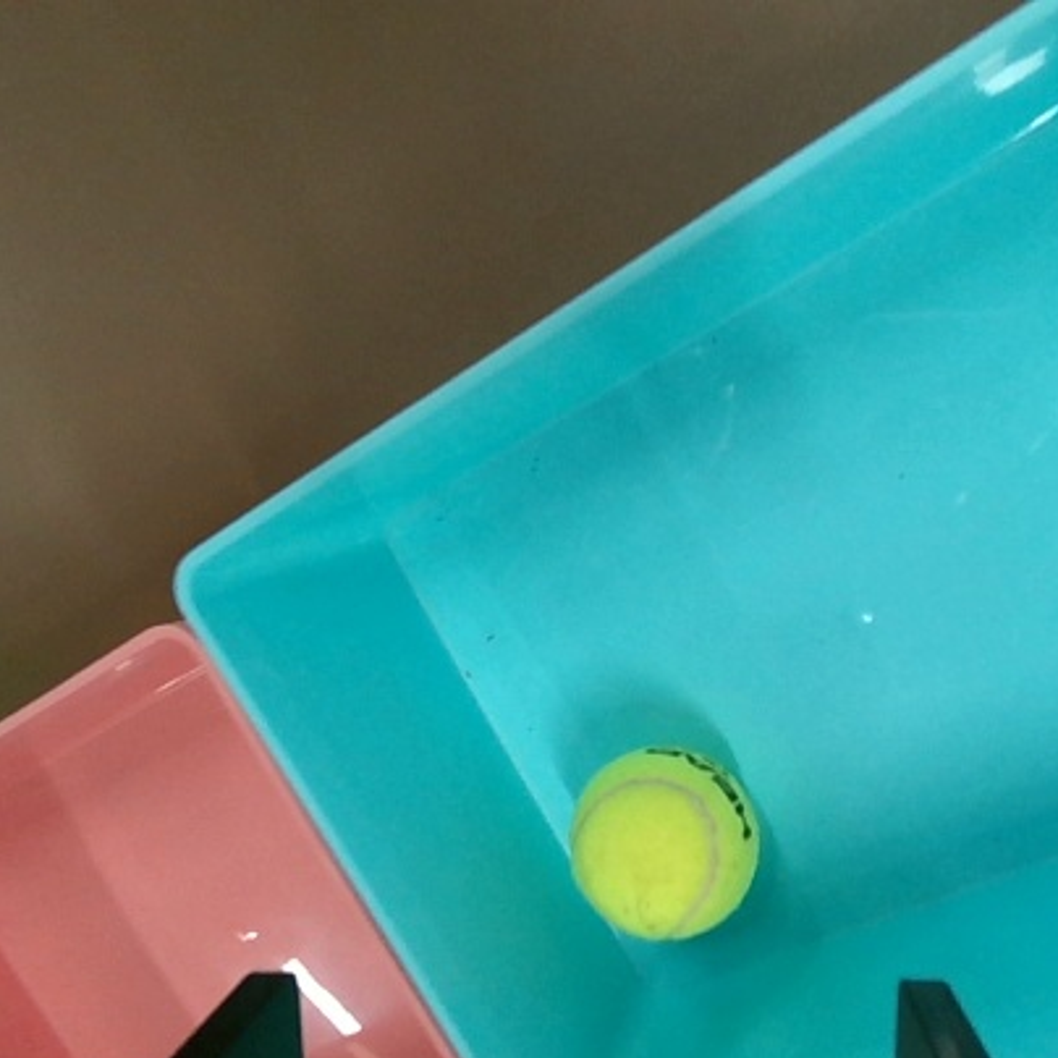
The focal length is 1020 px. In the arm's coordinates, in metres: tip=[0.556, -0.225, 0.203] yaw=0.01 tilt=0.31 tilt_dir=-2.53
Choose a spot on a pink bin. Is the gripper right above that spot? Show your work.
Pink bin: at (53, 902)
Going straight down, the gripper lands at: (787, 637)
Gap right in the picture ≈ -0.354 m
Gap up in the picture ≈ -0.158 m
Picture right, in the arm's axes = (cos(yaw), sin(yaw)) = (cos(0.01), sin(0.01)) = (1.000, 0.010)
Picture up, in the arm's axes = (-sin(yaw), cos(yaw)) = (-0.010, 1.000)
Move = gap right × picture right + gap up × picture up = -0.354 × (1.000, 0.010) + (-0.158) × (-0.010, 1.000) = (-0.352, -0.162) m
Target = tip + move = (0.556, -0.225) + (-0.352, -0.162) = (0.204, -0.387) m
Length of the move = √((-0.352)² + (-0.162)²) = 0.387 m
Lined up (within 0.02 m)? 0.387 ≥ 0.02, so no
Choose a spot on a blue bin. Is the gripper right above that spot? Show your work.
Blue bin: at (1020, 485)
Going straight down, the gripper lands at: (787, 637)
Gap right in the picture ≈ 0.074 m
Gap up in the picture ≈ 0.056 m
Picture right, in the arm's axes = (cos(yaw), sin(yaw)) = (cos(0.01), sin(0.01)) = (1.000, 0.010)
Picture up, in the arm's axes = (-sin(yaw), cos(yaw)) = (-0.010, 1.000)
Move = gap right × picture right + gap up × picture up = 0.074 × (1.000, 0.010) + 0.056 × (-0.010, 1.000) = (0.073, 0.057) m
Target = tip + move = (0.556, -0.225) + (0.073, 0.057) = (0.629, -0.168) m
Length of the move = √(0.073² + 0.057²) = 0.093 m
Lined up (within 0.02 m)? 0.093 ≥ 0.02, so no
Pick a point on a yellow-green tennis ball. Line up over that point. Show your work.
Yellow-green tennis ball: at (663, 844)
Going straight down, the gripper lands at: (787, 637)
Gap right in the picture ≈ -0.032 m
Gap up in the picture ≈ -0.056 m
Picture right, in the arm's axes = (cos(yaw), sin(yaw)) = (cos(0.01), sin(0.01)) = (1.000, 0.010)
Picture up, in the arm's axes = (-sin(yaw), cos(yaw)) = (-0.010, 1.000)
Move = gap right × picture right + gap up × picture up = -0.032 × (1.000, 0.010) + (-0.056) × (-0.010, 1.000) = (-0.031, -0.056) m
Target = tip + move = (0.556, -0.225) + (-0.031, -0.056) = (0.525, -0.281) m
Length of the move = √((-0.031)² + (-0.056)²) = 0.064 m
Lined up before moving (within 0.02 m)? 0.064 ≥ 0.02, so no
